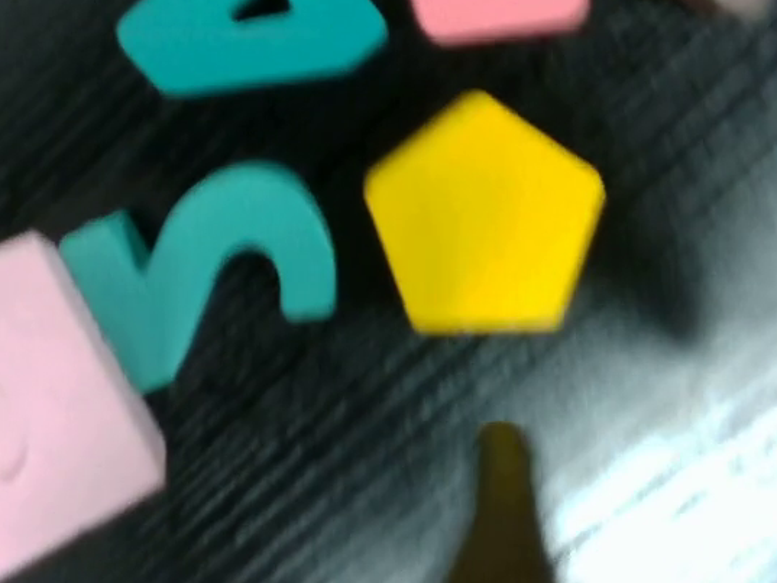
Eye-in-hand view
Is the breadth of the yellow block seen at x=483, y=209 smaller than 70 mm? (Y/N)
Y
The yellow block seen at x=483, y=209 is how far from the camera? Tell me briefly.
Depth: 130 mm.
